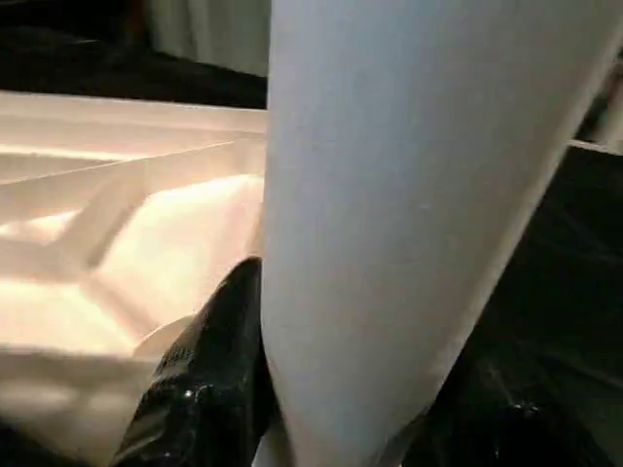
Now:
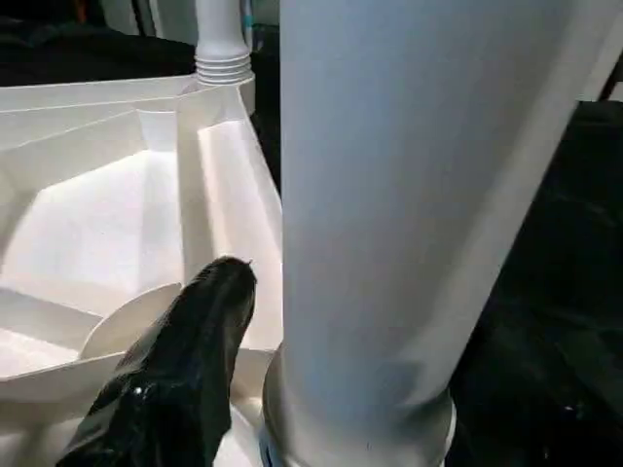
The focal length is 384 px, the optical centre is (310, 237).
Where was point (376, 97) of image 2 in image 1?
out of view
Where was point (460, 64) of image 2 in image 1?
out of view
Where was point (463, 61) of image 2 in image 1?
out of view
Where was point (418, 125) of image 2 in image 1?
out of view
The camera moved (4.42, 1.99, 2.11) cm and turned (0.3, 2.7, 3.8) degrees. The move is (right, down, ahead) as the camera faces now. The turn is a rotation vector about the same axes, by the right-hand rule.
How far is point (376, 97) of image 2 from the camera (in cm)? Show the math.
Same point in image 1: out of view, so can't triangulate
Depth by eye: about 3.9 cm
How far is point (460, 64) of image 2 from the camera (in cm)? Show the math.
Same point in image 1: out of view, so can't triangulate
Depth by eye: about 3.6 cm
